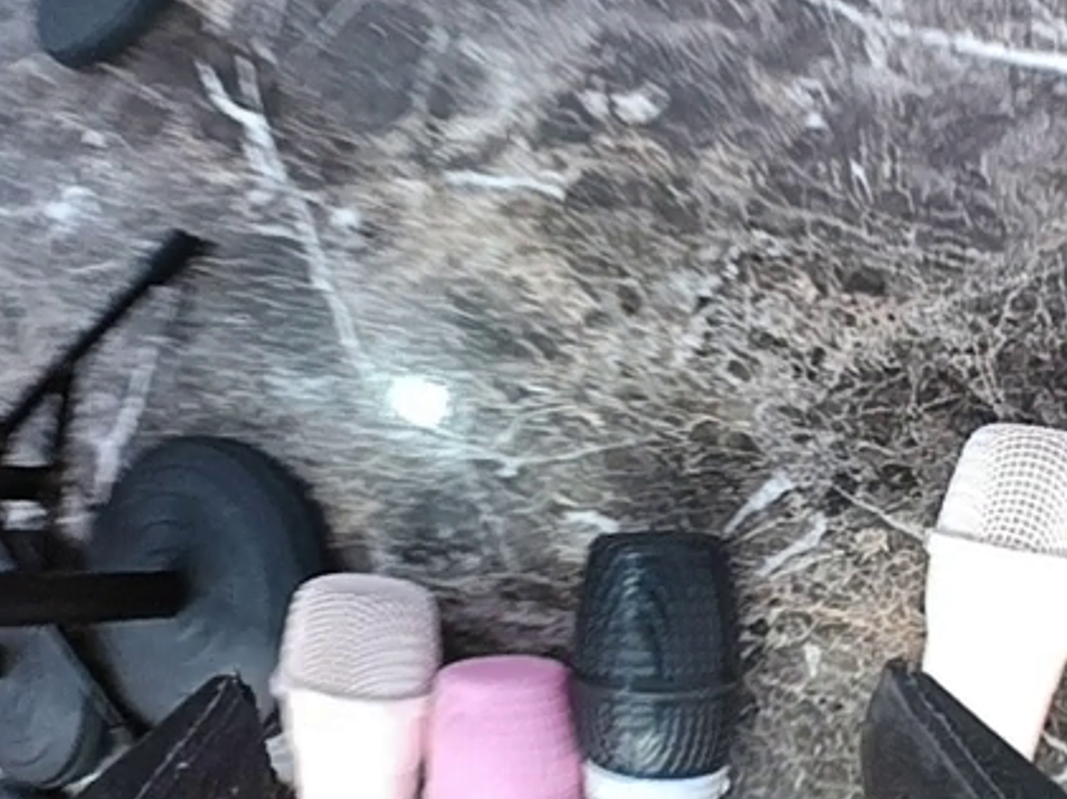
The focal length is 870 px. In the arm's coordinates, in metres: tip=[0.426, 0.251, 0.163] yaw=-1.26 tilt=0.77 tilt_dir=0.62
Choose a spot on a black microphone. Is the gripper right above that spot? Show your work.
Black microphone: at (657, 615)
Where the gripper would land: (700, 629)
Offset right in the image ≈ -0.010 m
Offset up in the image ≈ 0.003 m
Image right, in the arm's axes = (cos(yaw), sin(yaw)) = (cos(-1.26), sin(-1.26)) = (0.306, -0.952)
Image up, in the arm's axes = (-sin(yaw), cos(yaw)) = (0.952, 0.306)
Move = offset right × image right + offset up × image up = -0.010 × (0.306, -0.952) + 0.003 × (0.952, 0.306) = (0.000, 0.010) m
New position = tip + move = (0.426, 0.251) + (0.000, 0.010) = (0.426, 0.261) m
Length of the move = √(0.000² + 0.010²) = 0.010 m
Lined up (within 0.02 m)? 0.010 < 0.02, so yes
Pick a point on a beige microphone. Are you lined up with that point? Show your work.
Beige microphone: at (1020, 551)
Where the gripper would land: (700, 629)
Offset right in the image ≈ 0.075 m
Offset up in the image ≈ 0.014 m
Image right, in the arm's axes = (cos(yaw), sin(yaw)) = (cos(-1.26), sin(-1.26)) = (0.306, -0.952)
Image up, in the arm's axes = (-sin(yaw), cos(yaw)) = (0.952, 0.306)
Move = offset right × image right + offset up × image up = 0.075 × (0.306, -0.952) + 0.014 × (0.952, 0.306) = (0.036, -0.067) m
New position = tip + move = (0.426, 0.251) + (0.036, -0.067) = (0.462, 0.184) m
Length of the move = √(0.036² + (-0.067)²) = 0.076 m
Lined up (within 0.02 m)? 0.076 ≥ 0.02, so no
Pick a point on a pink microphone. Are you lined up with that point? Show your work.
Pink microphone: at (500, 754)
Where the gripper would land: (700, 629)
Offset right in the image ≈ -0.052 m
Offset up in the image ≈ -0.035 m
Image right, in the arm's axes = (cos(yaw), sin(yaw)) = (cos(-1.26), sin(-1.26)) = (0.306, -0.952)
Image up, in the arm's axes = (-sin(yaw), cos(yaw)) = (0.952, 0.306)
Move = offset right × image right + offset up × image up = -0.052 × (0.306, -0.952) + (-0.035) × (0.952, 0.306) = (-0.049, 0.039) m
New position = tip + move = (0.426, 0.251) + (-0.049, 0.039) = (0.377, 0.290) m
Length of the move = √((-0.049)² + 0.039²) = 0.063 m
Lined up (within 0.02 m)? 0.063 ≥ 0.02, so no
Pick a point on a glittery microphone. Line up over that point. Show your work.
Glittery microphone: at (361, 660)
Where the gripper would land: (700, 629)
Offset right in the image ≈ -0.090 m
Offset up in the image ≈ -0.011 m
Image right, in the arm's axes = (cos(yaw), sin(yaw)) = (cos(-1.26), sin(-1.26)) = (0.306, -0.952)
Image up, in the arm's axes = (-sin(yaw), cos(yaw)) = (0.952, 0.306)
Move = offset right × image right + offset up × image up = -0.090 × (0.306, -0.952) + (-0.011) × (0.952, 0.306) = (-0.038, 0.082) m
New position = tip + move = (0.426, 0.251) + (-0.038, 0.082) = (0.388, 0.333) m
Length of the move = √((-0.038)² + 0.082²) = 0.090 m
Lined up before moving (within 0.02 m)? 0.090 ≥ 0.02, so no
